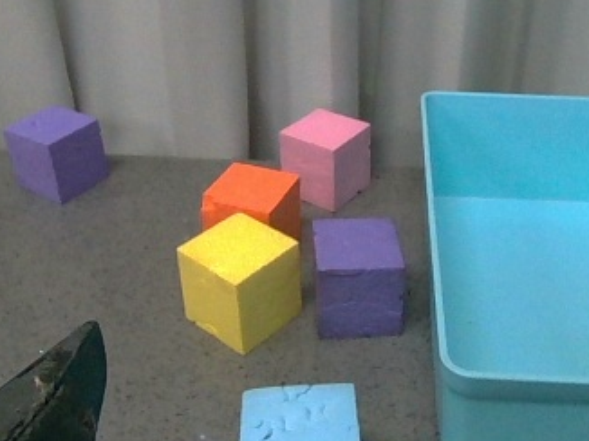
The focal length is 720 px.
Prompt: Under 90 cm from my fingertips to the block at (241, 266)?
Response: yes

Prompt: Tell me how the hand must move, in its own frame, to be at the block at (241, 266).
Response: left 6.6 cm, then down 21.3 cm, then forward 30.2 cm

